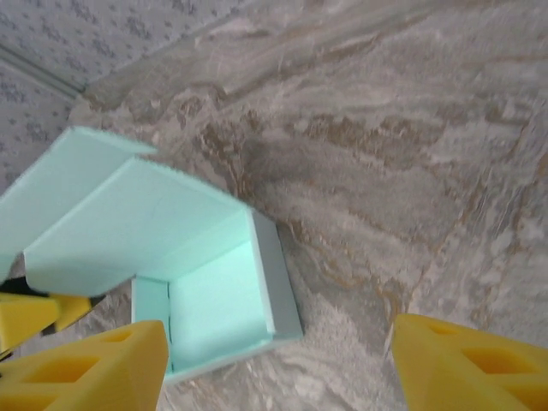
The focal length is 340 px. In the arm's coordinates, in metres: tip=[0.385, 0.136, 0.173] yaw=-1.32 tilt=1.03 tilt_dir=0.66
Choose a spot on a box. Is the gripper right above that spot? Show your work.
Box: pixel (98, 217)
Where the gripper would land: (417, 350)
Offset right in the image ≈ -0.161 m
Offset up in the image ≈ 0.087 m
Image right, in the arm's axes = (cos(yaw), sin(yaw)) = (cos(-1.32), sin(-1.32)) = (0.248, -0.969)
Image up, in the arm's axes = (-sin(yaw), cos(yaw)) = (0.969, 0.248)
Move = offset right × image right + offset up × image up = -0.161 × (0.248, -0.969) + 0.087 × (0.969, 0.248) = (0.044, 0.178) m
New position = tip + move = (0.385, 0.136) + (0.044, 0.178) = (0.429, 0.314) m
Length of the move = √(0.044² + 0.178²) = 0.183 m
Lined up (within 0.02 m)? 0.183 ≥ 0.02, so no
